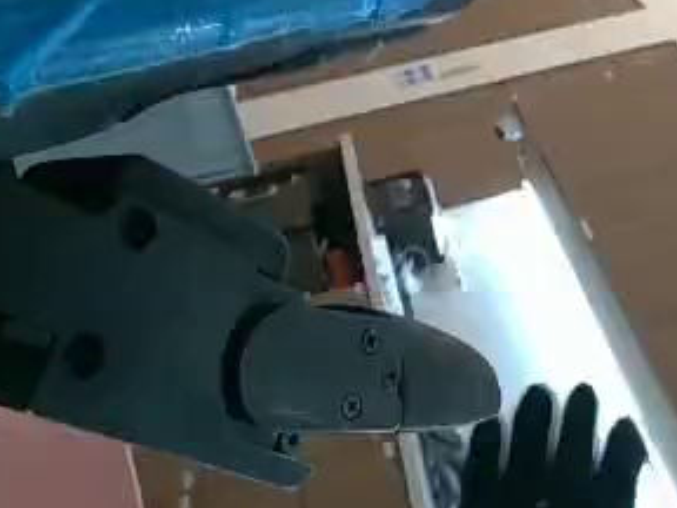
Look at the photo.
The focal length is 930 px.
[request] Estimate how far from the lens the spot at pixel <499, 281> is. Report lengths in m. Reply in plain English.
[reply] About 2.96 m from the camera.
[request] How far does the spot at pixel <419, 92> lie from the point of view of this shot, in m? Reply in plain English.
[reply] 3.83 m or so.
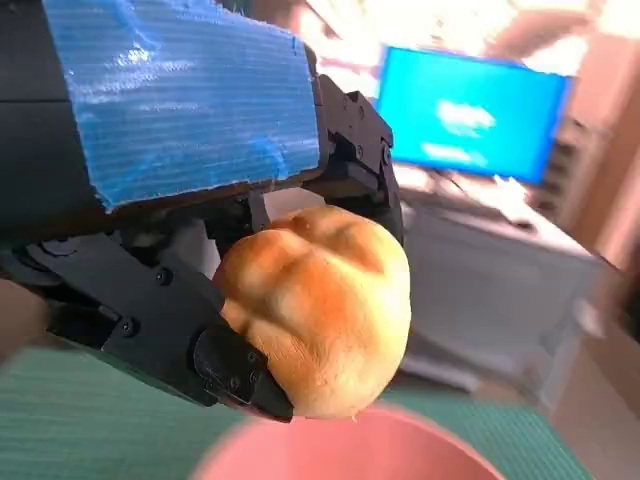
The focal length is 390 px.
[request] Estimate how far from the lens the spot at pixel <481, 403> is. Report lengths in m. Reply in plain English.
[reply] About 0.47 m from the camera.
[request] How far does the spot at pixel <634, 125> lie from the point of view of this shot, in m? Reply in plain English.
[reply] 3.03 m or so.
